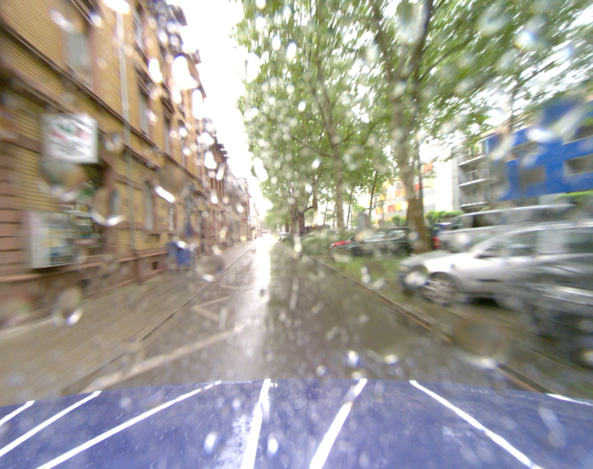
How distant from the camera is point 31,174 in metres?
4.82

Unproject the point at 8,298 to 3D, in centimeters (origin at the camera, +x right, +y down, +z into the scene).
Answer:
(-475, 105, 418)

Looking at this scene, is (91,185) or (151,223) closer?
(91,185)

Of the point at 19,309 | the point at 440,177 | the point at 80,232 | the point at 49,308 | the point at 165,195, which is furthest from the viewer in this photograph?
the point at 440,177

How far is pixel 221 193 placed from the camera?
27.7 metres

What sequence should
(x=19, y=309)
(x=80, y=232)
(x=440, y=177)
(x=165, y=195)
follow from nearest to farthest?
(x=19, y=309) → (x=80, y=232) → (x=165, y=195) → (x=440, y=177)

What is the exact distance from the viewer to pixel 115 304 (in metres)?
6.41

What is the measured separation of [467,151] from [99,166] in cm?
4424

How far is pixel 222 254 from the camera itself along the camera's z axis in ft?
69.9

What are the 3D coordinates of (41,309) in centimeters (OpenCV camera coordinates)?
(-477, 140, 481)

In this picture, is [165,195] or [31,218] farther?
[165,195]

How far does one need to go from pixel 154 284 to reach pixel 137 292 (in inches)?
53.6

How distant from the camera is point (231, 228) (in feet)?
107

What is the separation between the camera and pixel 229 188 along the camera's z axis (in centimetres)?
3301

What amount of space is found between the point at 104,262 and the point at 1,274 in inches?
108

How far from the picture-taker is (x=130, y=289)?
8.05 meters

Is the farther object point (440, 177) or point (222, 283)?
point (440, 177)

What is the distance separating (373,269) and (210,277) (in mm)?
6194

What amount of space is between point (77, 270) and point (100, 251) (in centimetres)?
144

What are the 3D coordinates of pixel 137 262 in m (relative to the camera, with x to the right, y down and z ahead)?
(-5.09, 0.89, 8.54)

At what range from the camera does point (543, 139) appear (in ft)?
94.9

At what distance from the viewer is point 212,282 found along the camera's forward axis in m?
9.60

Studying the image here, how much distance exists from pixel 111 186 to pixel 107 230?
48.6 inches
